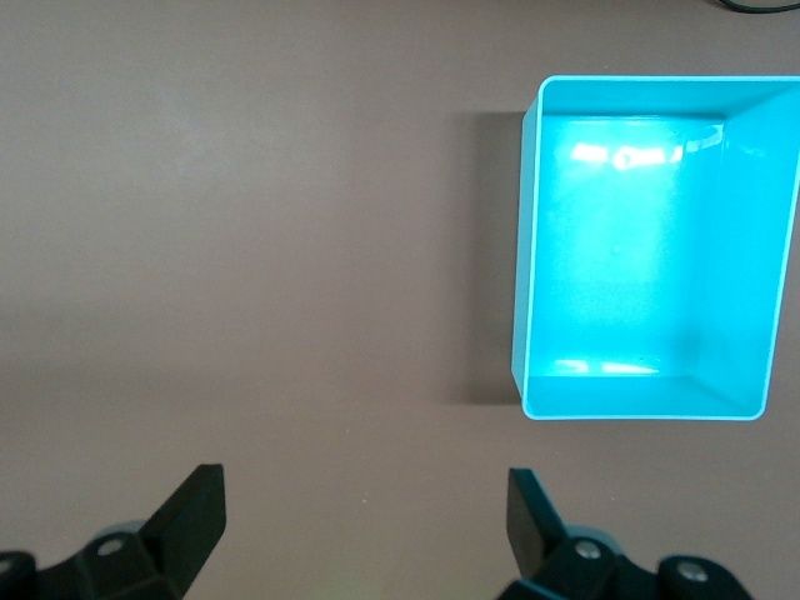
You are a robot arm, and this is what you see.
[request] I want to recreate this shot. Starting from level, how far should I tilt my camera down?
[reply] 80 degrees.
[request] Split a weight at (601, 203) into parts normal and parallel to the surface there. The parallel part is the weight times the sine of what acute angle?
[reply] 0 degrees.
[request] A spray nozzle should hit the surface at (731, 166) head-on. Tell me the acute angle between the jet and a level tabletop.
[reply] 5 degrees.
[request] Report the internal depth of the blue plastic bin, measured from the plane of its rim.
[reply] 98 millimetres.
